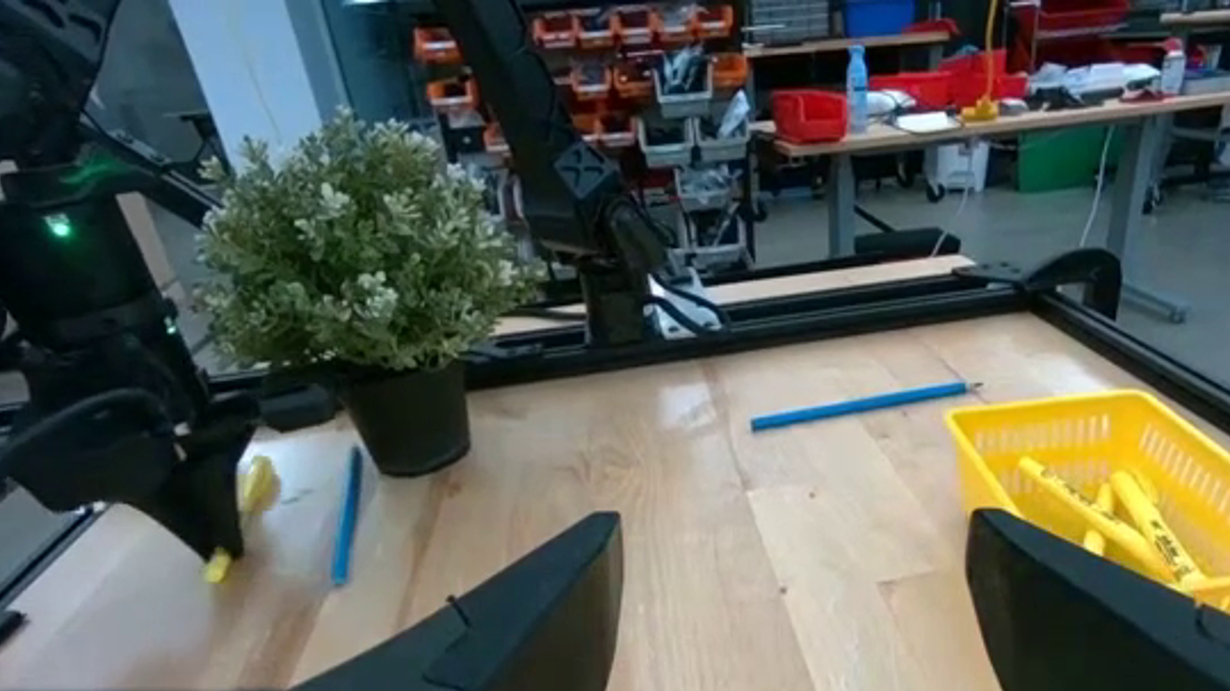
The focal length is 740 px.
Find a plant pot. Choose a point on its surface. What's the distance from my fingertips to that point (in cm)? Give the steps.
Where the fingertips would meet: pixel (794, 537), depth ≈ 10.9 cm
Plant pot: pixel (407, 402), depth ≈ 45.6 cm
Forward = object depth - fingertip depth = 45.6 - 10.9 = 34.7 cm
Right of the fingertips ≈ -20.7 cm
Down from the fingertips ≈ -2.4 cm
Straight-line distance = sqrt(forward^2 + right^2 + down^2) = sqrt(34.7^2 + (-20.7)^2 + (-2.4)^2) = 40.5 cm
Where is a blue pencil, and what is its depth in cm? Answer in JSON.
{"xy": [955, 388], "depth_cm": 53.7}
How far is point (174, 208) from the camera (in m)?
0.504
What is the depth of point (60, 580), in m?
0.426
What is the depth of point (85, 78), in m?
0.323
